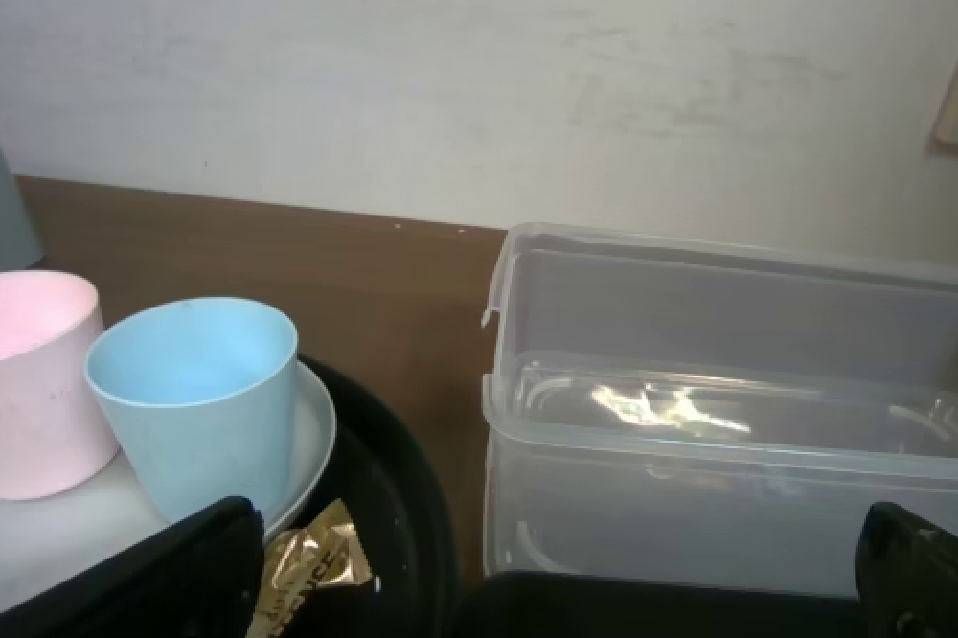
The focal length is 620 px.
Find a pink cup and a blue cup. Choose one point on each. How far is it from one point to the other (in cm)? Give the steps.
Pink cup: pixel (31, 439), depth: about 25.5 cm
Blue cup: pixel (192, 364), depth: about 28.5 cm
Difference in the image plane: about 5.7 cm
Depth difference = 28.5 - 25.5 = 3.0 cm
Distance = sqrt(difference in the image plane^2 + depth difference^2) = sqrt(5.7^2 + 3.0^2) = 6.4 cm
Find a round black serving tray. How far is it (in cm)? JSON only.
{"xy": [384, 614], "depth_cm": 25.5}
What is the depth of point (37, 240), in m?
0.48
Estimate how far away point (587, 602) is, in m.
0.23
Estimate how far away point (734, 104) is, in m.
0.56
